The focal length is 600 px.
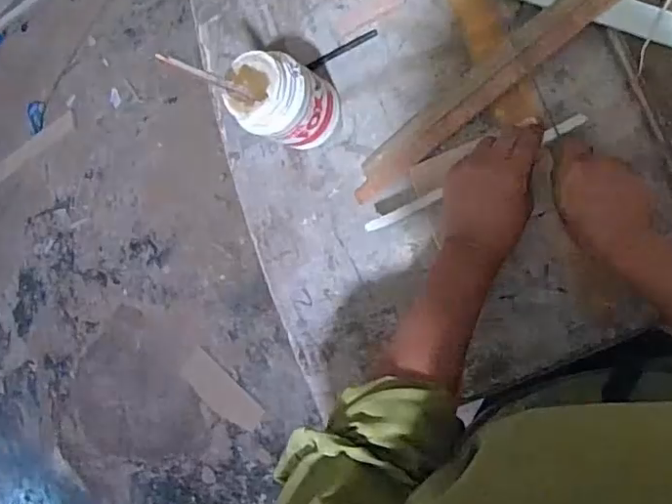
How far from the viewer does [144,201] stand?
1.862 metres

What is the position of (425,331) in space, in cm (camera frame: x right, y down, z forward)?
(6.4, 5.9, 44.0)

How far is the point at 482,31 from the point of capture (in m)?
0.577

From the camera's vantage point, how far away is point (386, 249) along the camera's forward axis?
0.621 meters

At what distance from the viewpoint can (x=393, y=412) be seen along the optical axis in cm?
38.0

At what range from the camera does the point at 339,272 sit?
2.103ft

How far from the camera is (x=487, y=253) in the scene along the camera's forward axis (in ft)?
1.577

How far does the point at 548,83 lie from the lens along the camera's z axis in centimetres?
54.4

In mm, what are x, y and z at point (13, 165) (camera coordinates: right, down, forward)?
(-1323, -268, 2137)

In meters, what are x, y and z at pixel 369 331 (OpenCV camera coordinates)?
(0.033, 0.083, 0.631)

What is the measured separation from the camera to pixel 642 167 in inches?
20.80

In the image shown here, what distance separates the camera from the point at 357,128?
2.065 feet
